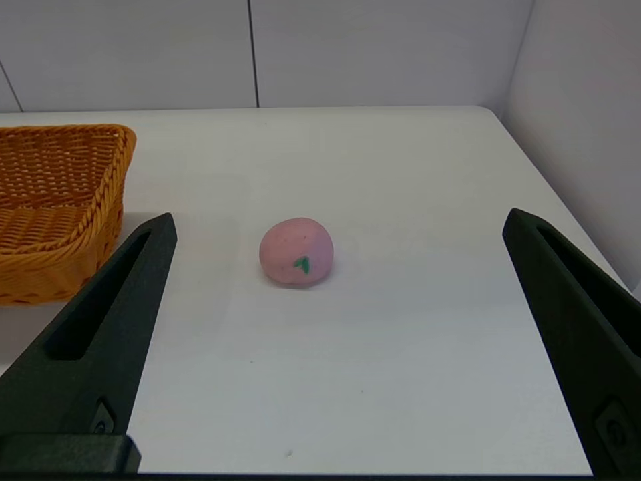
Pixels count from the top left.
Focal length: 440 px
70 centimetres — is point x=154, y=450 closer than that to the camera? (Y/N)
Y
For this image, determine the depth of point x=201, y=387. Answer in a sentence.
It's about 33 centimetres away.
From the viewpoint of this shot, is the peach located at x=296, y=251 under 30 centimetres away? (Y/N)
N
